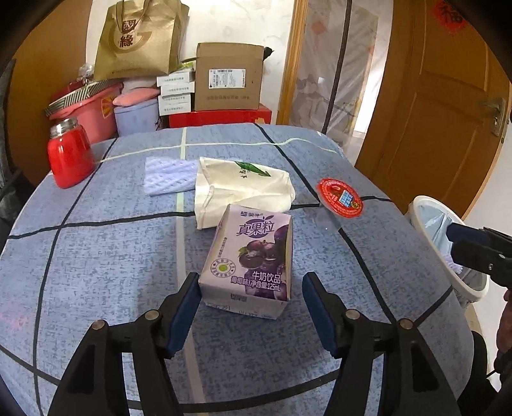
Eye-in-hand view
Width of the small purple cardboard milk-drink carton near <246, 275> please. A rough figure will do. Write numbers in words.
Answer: Five centimetres
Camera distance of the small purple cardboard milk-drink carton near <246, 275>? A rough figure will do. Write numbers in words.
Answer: Eleven centimetres
